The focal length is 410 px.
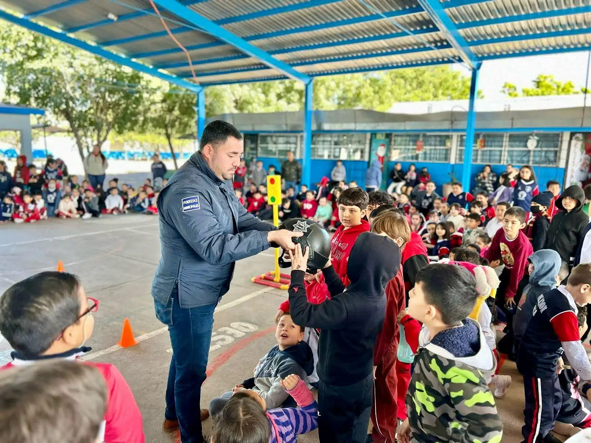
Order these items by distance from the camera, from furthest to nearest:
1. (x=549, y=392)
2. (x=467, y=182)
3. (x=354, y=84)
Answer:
(x=354, y=84) → (x=467, y=182) → (x=549, y=392)

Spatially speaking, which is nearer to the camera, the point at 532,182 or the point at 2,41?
the point at 532,182

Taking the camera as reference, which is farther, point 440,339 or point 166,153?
point 166,153

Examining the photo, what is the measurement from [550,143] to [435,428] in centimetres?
1370

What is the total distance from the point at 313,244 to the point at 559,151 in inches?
517

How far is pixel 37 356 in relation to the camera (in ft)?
4.97

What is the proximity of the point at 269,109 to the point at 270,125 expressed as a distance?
38.1 feet

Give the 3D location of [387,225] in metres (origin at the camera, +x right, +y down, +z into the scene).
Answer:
(0.69, 0.03, 3.09)

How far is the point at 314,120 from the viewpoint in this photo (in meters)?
17.1

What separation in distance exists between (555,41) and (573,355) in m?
9.11

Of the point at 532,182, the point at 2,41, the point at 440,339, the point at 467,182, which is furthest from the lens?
the point at 2,41

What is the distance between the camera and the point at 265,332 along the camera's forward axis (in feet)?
16.1

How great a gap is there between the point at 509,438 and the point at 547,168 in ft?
40.1

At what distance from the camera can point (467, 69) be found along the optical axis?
11.1 metres

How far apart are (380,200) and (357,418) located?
8.14ft

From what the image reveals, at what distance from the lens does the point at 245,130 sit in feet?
64.0

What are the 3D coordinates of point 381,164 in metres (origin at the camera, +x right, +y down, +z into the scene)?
(3.37, -2.23, 16.20)

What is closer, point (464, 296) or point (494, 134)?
point (464, 296)

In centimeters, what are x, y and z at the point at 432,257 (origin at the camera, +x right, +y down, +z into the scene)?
(234, 61, 703)

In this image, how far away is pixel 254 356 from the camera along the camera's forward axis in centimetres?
428

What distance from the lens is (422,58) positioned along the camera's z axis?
1103 centimetres

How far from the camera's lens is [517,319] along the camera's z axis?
3352mm

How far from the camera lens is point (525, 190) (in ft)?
26.6
